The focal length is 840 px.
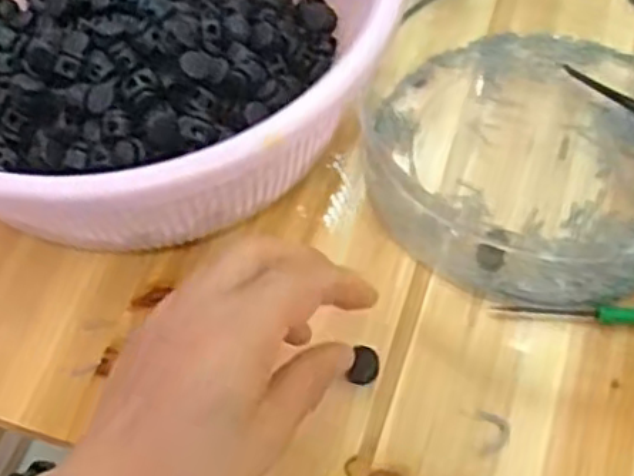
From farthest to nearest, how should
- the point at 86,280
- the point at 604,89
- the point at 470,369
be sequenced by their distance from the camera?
the point at 604,89 → the point at 86,280 → the point at 470,369

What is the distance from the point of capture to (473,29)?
53.0 cm

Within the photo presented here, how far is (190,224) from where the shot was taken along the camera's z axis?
398 mm

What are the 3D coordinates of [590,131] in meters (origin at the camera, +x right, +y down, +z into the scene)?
(0.150, -0.058, 0.471)

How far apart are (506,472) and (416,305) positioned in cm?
9.4

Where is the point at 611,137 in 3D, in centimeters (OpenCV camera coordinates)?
(16.0, -5.4, 46.6)

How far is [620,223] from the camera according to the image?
43.1cm

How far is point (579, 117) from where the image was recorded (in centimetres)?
47.6

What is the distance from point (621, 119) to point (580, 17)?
9.1 cm

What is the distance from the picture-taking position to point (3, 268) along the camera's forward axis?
0.446m

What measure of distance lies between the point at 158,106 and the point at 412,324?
0.540ft

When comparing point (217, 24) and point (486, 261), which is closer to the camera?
point (486, 261)

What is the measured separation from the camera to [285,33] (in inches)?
18.91

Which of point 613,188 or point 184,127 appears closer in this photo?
point 184,127

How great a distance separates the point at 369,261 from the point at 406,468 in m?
0.112

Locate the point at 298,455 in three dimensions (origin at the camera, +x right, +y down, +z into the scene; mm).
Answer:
(-8, 98, 374)

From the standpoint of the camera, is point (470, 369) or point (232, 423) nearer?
point (232, 423)

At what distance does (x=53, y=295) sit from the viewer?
429 millimetres

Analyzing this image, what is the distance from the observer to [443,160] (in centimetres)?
46.4

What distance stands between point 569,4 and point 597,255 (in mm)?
199

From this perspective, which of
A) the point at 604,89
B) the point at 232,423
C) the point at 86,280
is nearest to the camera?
the point at 232,423

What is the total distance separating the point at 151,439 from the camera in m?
0.273

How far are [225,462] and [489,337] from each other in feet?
0.547
